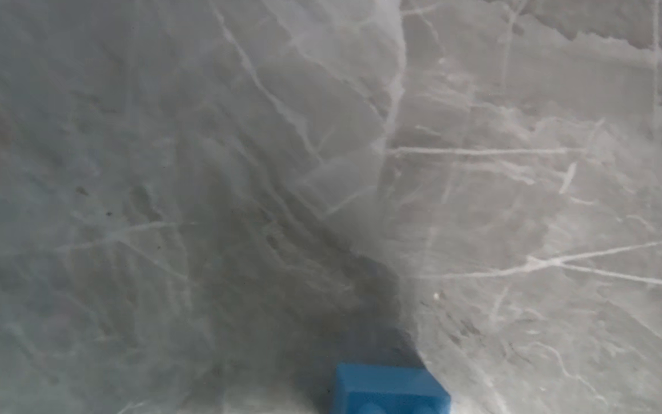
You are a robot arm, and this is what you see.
What's the as-the-crow-flies distance from the spot at pixel [177, 377] to the spot at pixel [348, 134] (m)? Roughly is fine. Answer in JSON. Answer: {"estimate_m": 0.08}
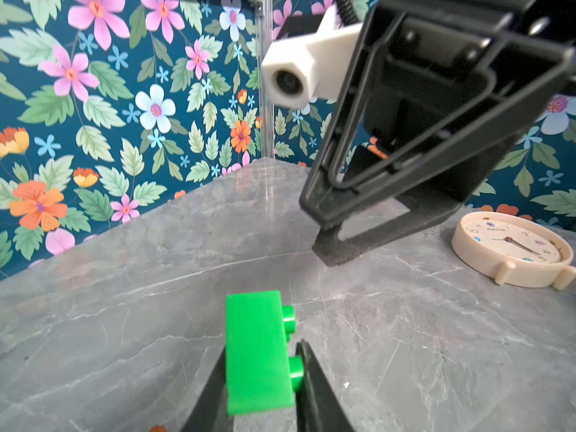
What's the as-the-crow-flies distance from the green brick at [257, 351] to the spot at pixel [76, 137] (m)? Roughly is fine. Answer in JSON. Answer: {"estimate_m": 0.51}
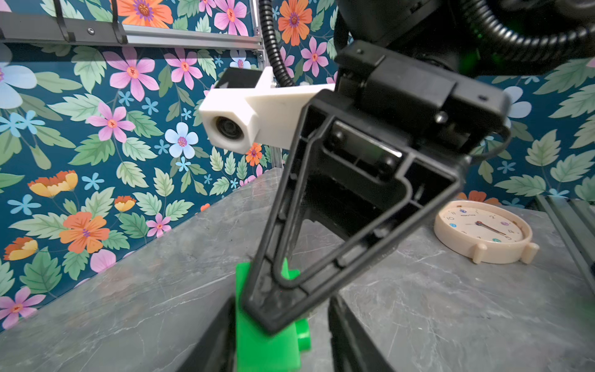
What's the as-the-crow-flies distance from the spot at pixel [55, 287] to the spot at pixel [418, 324] (m)? Roughly is fine. Answer in JSON. Answer: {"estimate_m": 0.61}
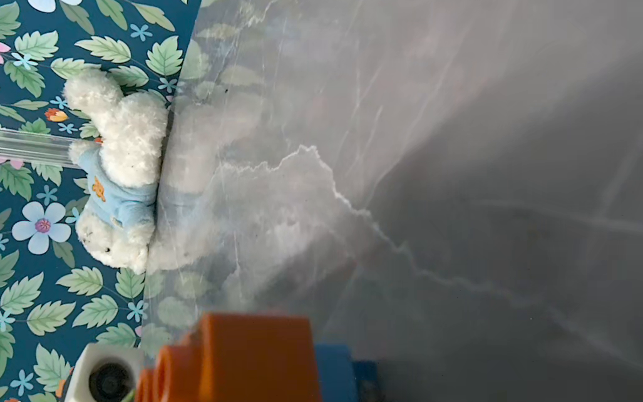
What's the as-the-crow-flies distance from the spot at pixel [61, 226] to the spot at pixel [339, 116] (m)? Roughly is fine. Answer in JSON. Answer: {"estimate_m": 0.70}
